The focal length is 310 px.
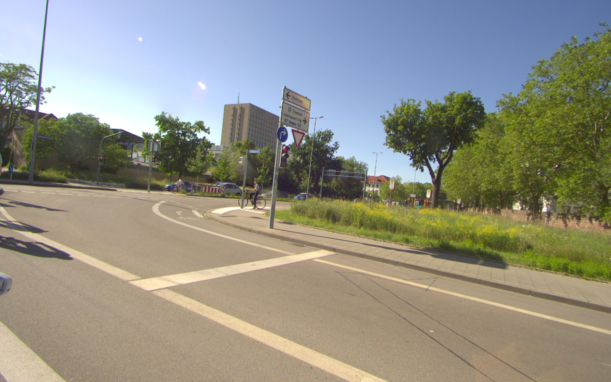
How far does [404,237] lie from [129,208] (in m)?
11.8

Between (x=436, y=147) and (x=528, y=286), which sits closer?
(x=528, y=286)

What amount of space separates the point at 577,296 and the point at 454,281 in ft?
8.24

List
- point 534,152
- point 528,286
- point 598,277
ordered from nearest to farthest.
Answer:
point 528,286
point 598,277
point 534,152

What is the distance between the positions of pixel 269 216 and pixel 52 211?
846 cm

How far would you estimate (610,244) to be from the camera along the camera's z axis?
13.0 m

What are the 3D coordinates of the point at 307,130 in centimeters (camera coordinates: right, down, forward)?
(3, -276, 1291)

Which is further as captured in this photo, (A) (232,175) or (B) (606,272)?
(A) (232,175)

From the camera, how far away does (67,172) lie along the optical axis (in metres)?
41.3

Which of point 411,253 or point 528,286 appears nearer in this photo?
point 528,286

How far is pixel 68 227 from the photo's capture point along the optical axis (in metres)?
8.03

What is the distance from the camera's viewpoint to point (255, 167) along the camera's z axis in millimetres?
68483

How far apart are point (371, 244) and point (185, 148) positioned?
4544 cm

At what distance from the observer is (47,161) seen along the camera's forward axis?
4603 centimetres

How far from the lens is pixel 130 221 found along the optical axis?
1044 centimetres

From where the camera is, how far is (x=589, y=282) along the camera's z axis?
855 centimetres

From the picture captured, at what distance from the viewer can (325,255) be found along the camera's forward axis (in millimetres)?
8793

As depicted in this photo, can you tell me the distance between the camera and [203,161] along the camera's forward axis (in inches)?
2157

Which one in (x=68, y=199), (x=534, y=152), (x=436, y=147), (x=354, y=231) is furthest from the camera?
(x=534, y=152)

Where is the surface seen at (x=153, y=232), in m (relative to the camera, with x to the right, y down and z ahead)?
(-4.41, 0.92, 9.03)

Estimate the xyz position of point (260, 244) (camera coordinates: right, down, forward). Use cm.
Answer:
(-136, 128, 919)

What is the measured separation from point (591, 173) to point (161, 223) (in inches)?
1467

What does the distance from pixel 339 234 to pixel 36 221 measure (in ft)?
31.3
